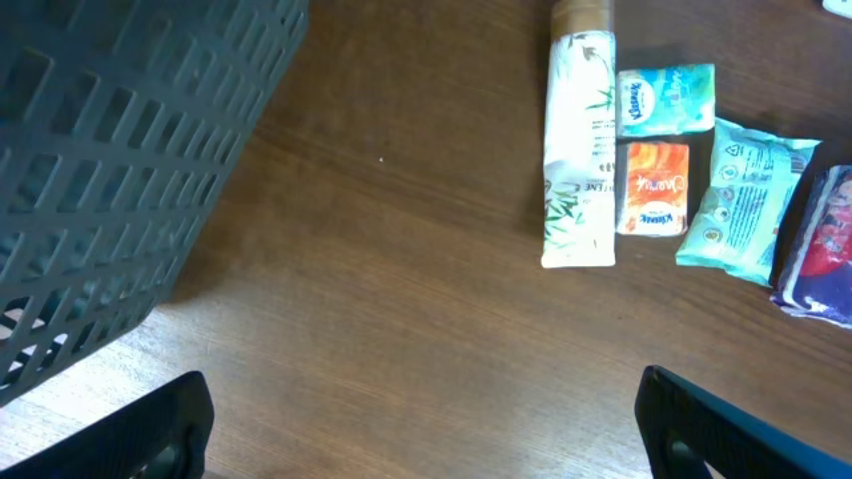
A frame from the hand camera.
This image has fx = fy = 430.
The tube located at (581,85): left or right of the hand? -> right
Right or left: which way to slide the gripper toward the dark grey slatted plastic basket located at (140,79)? -> left
in gripper frame, up/down to the dark grey slatted plastic basket, in meters? Use signs: + is down. -> -0.052
